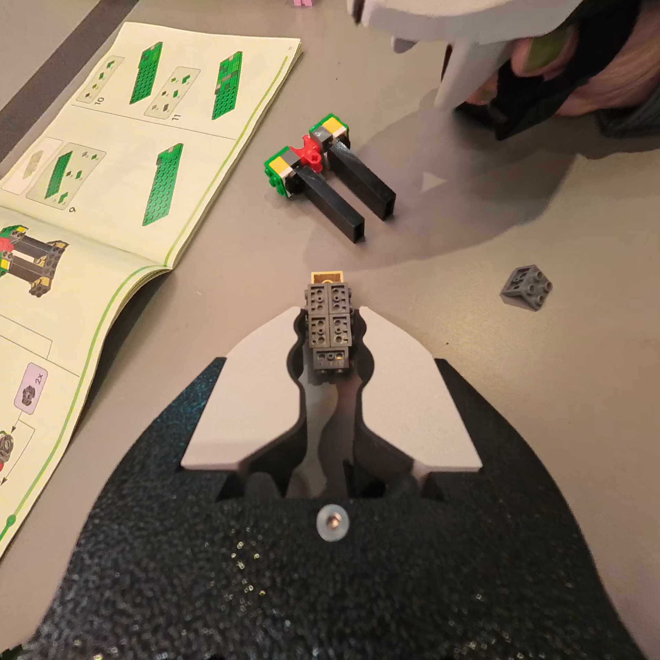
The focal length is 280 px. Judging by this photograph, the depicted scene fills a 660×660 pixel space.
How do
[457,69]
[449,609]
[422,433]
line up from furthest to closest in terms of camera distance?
1. [457,69]
2. [422,433]
3. [449,609]

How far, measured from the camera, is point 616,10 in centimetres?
8.6

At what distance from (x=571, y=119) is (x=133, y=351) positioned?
0.289 meters

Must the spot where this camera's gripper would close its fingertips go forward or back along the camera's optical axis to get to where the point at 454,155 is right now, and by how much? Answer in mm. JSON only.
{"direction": "forward", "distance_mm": 23}

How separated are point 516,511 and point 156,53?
0.371 m

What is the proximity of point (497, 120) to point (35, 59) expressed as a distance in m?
0.409

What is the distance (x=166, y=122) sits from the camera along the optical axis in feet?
0.681

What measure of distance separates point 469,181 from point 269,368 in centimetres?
15.8

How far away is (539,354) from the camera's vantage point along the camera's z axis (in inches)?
5.10

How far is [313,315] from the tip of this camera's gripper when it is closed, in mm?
16

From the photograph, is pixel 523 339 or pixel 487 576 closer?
pixel 487 576

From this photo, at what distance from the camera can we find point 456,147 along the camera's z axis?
16.9cm

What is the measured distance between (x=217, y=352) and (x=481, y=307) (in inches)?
5.55

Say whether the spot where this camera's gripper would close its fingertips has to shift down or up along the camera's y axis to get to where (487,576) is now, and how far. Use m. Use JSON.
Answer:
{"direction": "down", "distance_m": 0.048}

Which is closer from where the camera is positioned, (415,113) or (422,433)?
(422,433)

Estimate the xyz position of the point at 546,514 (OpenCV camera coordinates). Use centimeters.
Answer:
(4.3, 3.6, 5.5)

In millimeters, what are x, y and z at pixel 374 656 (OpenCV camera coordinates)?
(6, 43, 37)

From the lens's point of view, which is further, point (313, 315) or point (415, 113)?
point (415, 113)

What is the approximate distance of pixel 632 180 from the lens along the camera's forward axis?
147 millimetres

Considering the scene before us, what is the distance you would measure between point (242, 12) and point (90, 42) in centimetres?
14.6

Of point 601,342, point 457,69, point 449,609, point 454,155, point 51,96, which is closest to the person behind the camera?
point 449,609

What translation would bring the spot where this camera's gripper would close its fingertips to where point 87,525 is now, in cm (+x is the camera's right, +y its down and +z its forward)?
(-4.6, 4.6, -9.2)

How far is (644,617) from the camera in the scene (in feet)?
0.326

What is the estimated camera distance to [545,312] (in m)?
0.135

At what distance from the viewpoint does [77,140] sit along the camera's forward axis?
21.5cm

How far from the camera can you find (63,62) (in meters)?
0.251

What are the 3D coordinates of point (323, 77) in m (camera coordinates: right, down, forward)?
(-0.005, -0.183, 0.201)
